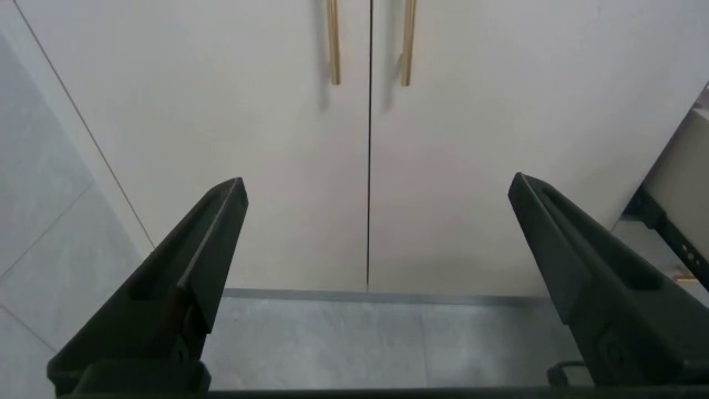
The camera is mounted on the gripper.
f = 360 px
Question: How far is the spot at pixel 510,218 from where the picture was taken?
Answer: Looks like 23.5 inches.

Question: How far is the spot at pixel 247,269 from where the picture was taken?
Answer: Looks like 27.9 inches.

Question: How far is the spot at pixel 391,378 from where the picture was taken?
Answer: Looks like 28.1 inches.

Question: How far is the spot at pixel 125,119 from where the picture was taken?
Answer: Looks like 19.6 inches.

Question: How far is the spot at pixel 117,246 from where the picture was taken?
Answer: Looks like 25.0 inches.

Question: How far is the spot at pixel 339,192 from where the picture was taken?
Answer: Looks like 22.5 inches.

Question: The spot at pixel 319,215 is how far from the camera?
Answer: It's roughly 23.8 inches from the lens.

